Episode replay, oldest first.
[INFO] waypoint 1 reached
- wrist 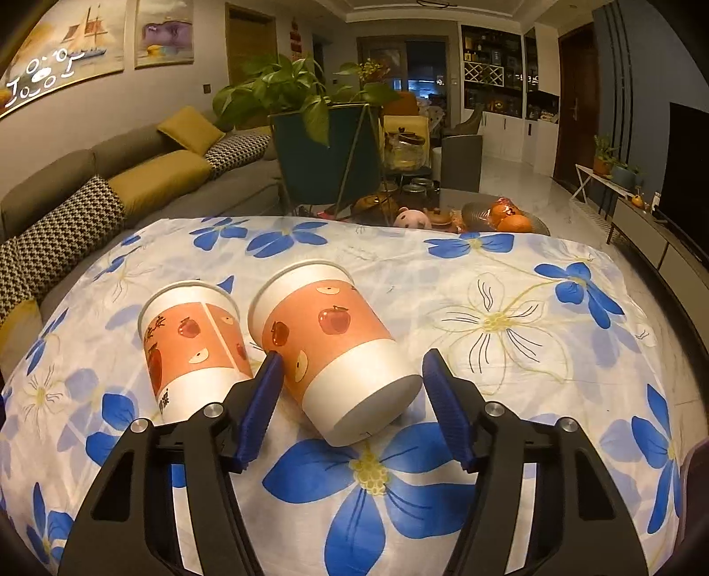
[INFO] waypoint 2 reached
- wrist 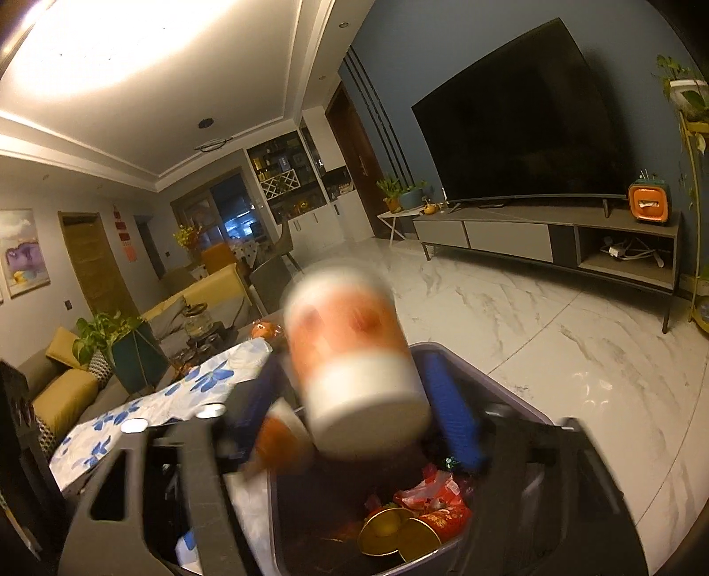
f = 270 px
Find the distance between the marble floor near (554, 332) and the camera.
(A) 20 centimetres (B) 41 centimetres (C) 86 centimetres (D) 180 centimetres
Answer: C
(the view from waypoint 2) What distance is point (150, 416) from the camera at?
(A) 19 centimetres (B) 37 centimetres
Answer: B
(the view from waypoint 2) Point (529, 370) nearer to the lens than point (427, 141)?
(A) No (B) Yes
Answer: B
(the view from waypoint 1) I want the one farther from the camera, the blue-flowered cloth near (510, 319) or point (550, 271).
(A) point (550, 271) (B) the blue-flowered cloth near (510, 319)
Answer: A
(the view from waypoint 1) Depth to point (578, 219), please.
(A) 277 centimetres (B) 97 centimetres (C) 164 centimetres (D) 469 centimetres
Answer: C
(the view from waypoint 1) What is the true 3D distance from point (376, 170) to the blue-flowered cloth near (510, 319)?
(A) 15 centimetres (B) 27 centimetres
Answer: B
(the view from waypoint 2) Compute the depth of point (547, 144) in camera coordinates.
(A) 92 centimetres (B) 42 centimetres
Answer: A
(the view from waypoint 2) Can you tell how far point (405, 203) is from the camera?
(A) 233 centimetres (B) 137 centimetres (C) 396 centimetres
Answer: A
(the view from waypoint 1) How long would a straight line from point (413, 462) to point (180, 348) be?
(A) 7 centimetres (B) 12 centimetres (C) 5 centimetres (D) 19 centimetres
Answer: B
